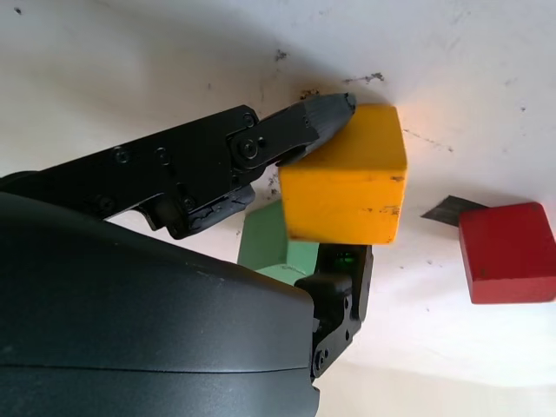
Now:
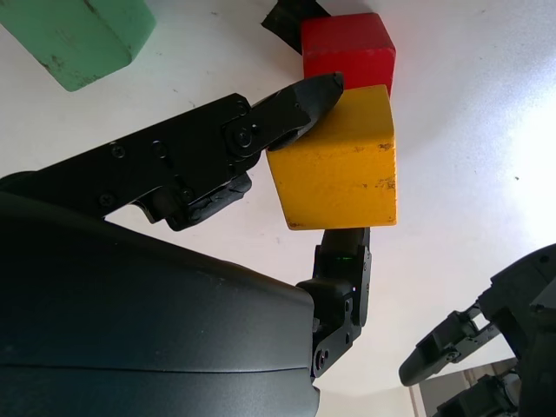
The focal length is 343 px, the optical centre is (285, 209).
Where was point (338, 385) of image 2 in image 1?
[487, 385]
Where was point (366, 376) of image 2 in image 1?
[519, 382]
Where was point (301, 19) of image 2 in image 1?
[456, 213]
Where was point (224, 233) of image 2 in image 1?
[378, 310]
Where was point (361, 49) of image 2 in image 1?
[529, 279]
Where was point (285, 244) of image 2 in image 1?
[434, 314]
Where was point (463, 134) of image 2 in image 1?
out of view
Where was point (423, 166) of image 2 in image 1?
out of view
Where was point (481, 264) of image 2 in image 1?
out of view
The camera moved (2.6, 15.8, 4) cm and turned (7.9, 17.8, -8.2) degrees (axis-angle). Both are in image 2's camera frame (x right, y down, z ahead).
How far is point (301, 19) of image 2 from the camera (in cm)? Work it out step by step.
Same point in image 1: (456, 213)
Lens distortion: small
Corrected for the turn = (456, 213) rotated by (-7.9, -17.8, 8.2) degrees = (334, 274)
Shift in y = 274 - 19 = 255 px
Pixels from centre = 274 - 209 = 65 px
Depth = (focal length * move down - pixels from centre * move ahead) / shift = (343 * 15.8 - 65 * 4) / 255 = (5419.4 - 260) / 255 = 5159.4 / 255 = 20.2 cm
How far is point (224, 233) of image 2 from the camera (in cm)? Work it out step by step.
Same point in image 1: (378, 310)
Lens distortion: small
Corrected for the turn = (378, 310) rotated by (-7.9, -17.8, 8.2) degrees = (252, 365)
Shift in y = 365 - 233 = 132 px
Pixels from centre = 365 - 209 = 156 px
Depth = (focal length * move down - pixels from centre * move ahead) / shift = (343 * 15.8 - 156 * 4) / 132 = (5419.4 - 624) / 132 = 4795.4 / 132 = 36.3 cm
